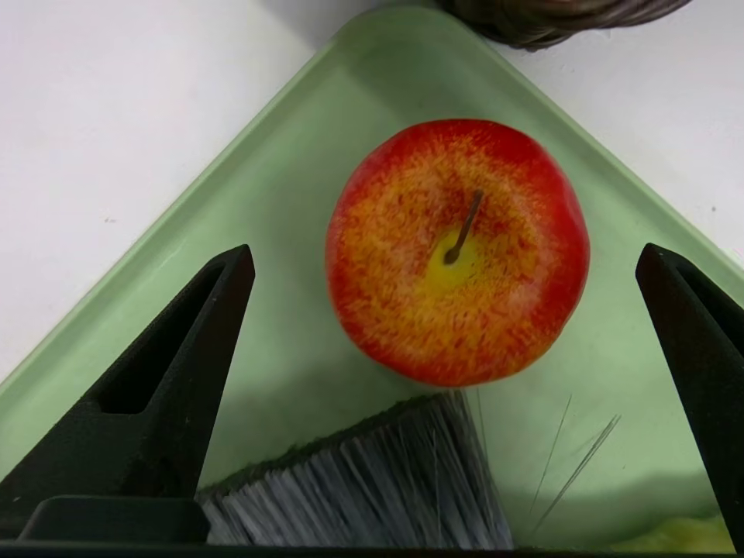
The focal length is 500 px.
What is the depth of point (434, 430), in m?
0.16
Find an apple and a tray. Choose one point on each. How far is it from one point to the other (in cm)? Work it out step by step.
Apple: pixel (459, 239), depth ≈ 13.2 cm
Tray: pixel (404, 70), depth ≈ 20.3 cm
Gap across the image ≈ 7.5 cm
Depth gap = 20.3 - 13.2 = 7.1 cm
Distance = sqrt(gap across the image^2 + depth gap^2) = sqrt(7.5^2 + 7.1^2) = 10.3 cm
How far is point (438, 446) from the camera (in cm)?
16.1
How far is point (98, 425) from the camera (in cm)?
7.0
